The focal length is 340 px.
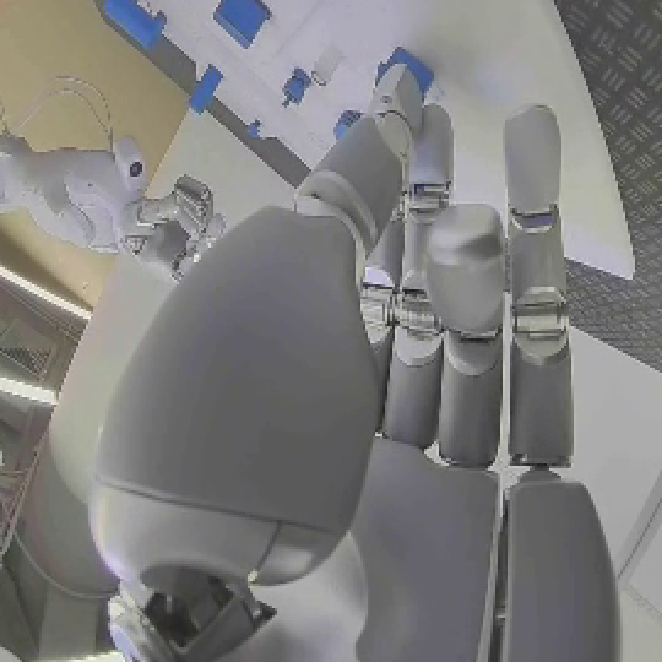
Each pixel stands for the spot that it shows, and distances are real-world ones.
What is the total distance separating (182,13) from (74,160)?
0.255 meters

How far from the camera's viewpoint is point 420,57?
113 mm

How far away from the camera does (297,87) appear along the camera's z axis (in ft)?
0.606

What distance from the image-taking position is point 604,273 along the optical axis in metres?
0.162

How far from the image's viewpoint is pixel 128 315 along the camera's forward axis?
1.461 meters

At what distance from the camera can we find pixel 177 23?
23.6 cm

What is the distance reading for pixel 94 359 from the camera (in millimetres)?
1450

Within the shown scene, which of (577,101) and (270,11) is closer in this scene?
(577,101)

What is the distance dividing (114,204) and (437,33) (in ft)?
1.310

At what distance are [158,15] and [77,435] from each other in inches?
73.26

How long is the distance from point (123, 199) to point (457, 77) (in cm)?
38.8

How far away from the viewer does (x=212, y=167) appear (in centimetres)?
133.3

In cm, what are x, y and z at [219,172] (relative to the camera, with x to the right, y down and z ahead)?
(-49.0, -53.9, 132.7)

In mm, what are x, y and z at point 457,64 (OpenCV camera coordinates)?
(50, -79, 104)

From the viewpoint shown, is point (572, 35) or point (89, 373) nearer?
point (572, 35)

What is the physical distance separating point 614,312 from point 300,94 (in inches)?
10.03

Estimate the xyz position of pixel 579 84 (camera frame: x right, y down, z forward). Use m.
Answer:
(0.082, -0.059, 0.078)

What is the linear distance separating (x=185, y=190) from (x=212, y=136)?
1.189 metres

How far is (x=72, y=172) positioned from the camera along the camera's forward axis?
335 millimetres

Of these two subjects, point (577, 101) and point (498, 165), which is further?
point (498, 165)

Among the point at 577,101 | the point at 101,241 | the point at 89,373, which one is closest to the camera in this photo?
the point at 577,101

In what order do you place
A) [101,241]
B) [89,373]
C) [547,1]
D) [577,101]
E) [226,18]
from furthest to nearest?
[89,373] > [101,241] > [226,18] > [577,101] > [547,1]

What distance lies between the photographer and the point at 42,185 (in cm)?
33.2
